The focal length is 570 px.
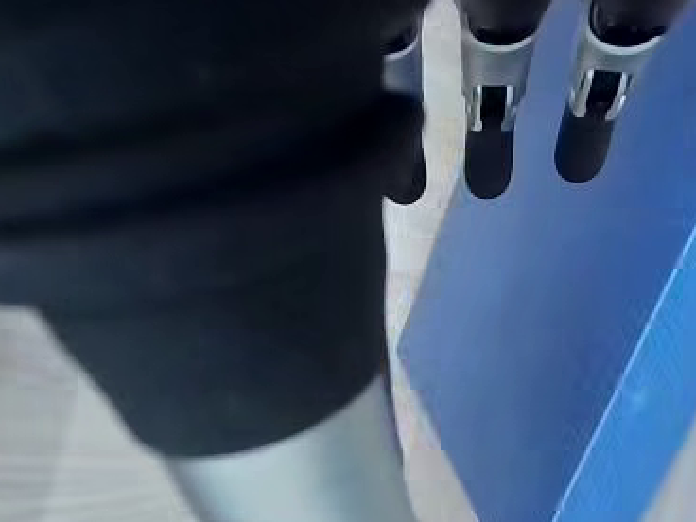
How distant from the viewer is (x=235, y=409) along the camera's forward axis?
5.3 cm

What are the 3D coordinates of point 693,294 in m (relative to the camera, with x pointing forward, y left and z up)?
(0.168, -0.109, -0.010)

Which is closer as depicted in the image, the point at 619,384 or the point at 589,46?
the point at 589,46

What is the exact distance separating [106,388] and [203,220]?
2.2cm

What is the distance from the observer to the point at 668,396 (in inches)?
6.95

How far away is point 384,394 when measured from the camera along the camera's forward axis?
6.2cm

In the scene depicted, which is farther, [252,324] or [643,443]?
[643,443]

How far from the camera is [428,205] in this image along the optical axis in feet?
1.37

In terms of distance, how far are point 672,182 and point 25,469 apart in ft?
1.28

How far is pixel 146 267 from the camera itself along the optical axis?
4.6cm

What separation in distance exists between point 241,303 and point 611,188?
19.6cm

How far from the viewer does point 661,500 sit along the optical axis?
18.5 centimetres

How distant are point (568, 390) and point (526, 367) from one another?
3.3 centimetres

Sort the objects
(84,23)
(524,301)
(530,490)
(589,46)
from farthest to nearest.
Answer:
(524,301), (530,490), (589,46), (84,23)

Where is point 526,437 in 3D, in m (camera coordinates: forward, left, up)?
(0.217, -0.071, -0.071)

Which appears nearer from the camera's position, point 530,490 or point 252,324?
point 252,324

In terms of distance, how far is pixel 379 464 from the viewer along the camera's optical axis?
61mm

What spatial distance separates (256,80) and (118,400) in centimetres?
3.2

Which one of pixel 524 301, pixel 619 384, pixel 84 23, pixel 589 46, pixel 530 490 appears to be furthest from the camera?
pixel 524 301

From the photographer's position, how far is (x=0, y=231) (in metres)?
0.05

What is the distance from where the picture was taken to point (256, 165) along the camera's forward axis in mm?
45

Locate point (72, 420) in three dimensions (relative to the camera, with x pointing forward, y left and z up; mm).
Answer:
(374, 170, -101)

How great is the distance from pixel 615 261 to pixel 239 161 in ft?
0.60
